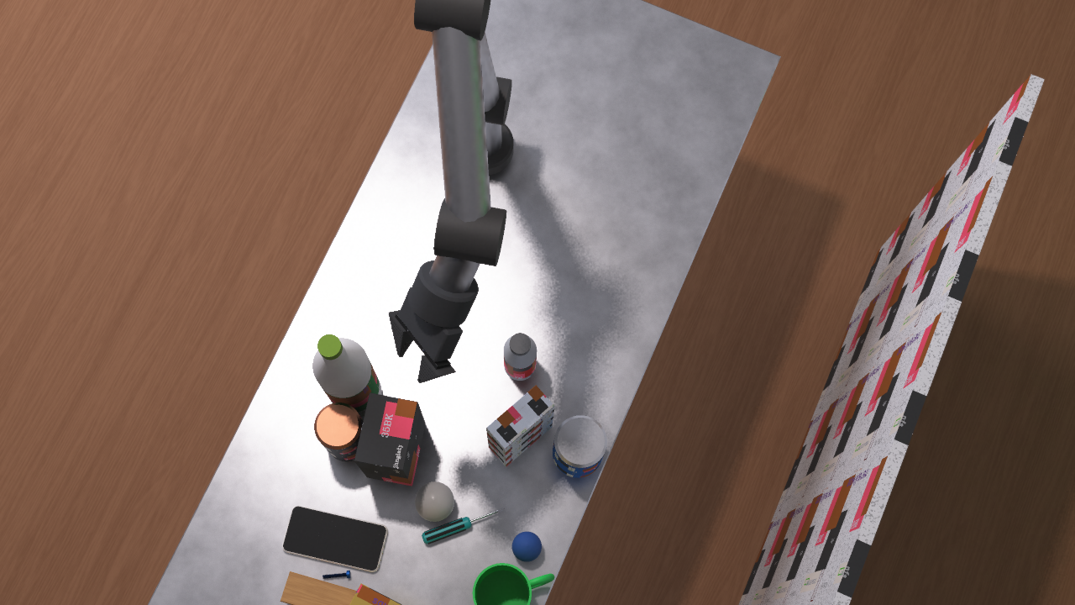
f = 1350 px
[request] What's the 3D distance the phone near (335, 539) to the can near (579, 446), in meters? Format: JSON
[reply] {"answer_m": 0.38}
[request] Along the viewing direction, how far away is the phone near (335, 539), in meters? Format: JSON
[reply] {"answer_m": 1.94}
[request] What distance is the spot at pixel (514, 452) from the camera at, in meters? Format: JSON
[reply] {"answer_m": 1.91}
